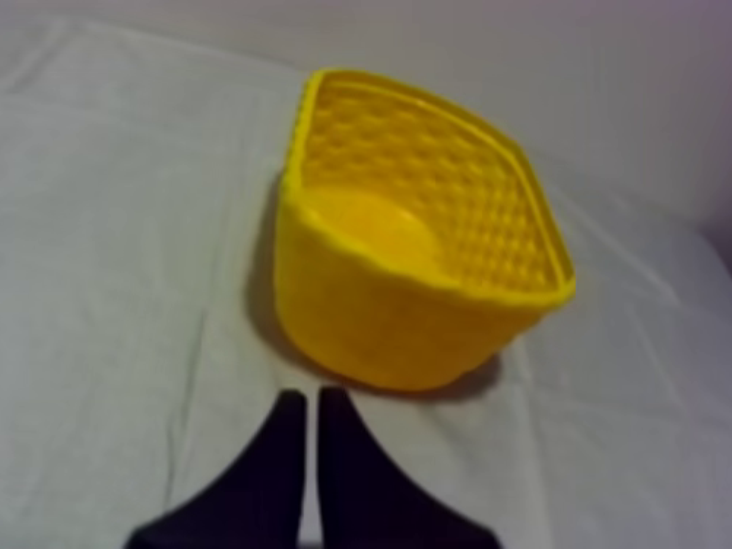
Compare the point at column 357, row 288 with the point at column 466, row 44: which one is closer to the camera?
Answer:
The point at column 357, row 288.
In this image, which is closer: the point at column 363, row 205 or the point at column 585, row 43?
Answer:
The closer one is the point at column 363, row 205.
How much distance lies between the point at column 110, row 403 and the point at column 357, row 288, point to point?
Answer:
Somewhere around 0.143 m.
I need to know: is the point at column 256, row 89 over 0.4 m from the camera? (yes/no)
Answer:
Yes
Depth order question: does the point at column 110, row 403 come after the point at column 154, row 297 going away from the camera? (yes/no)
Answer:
No
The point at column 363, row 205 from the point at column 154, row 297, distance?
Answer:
Best guess: 0.202 m.
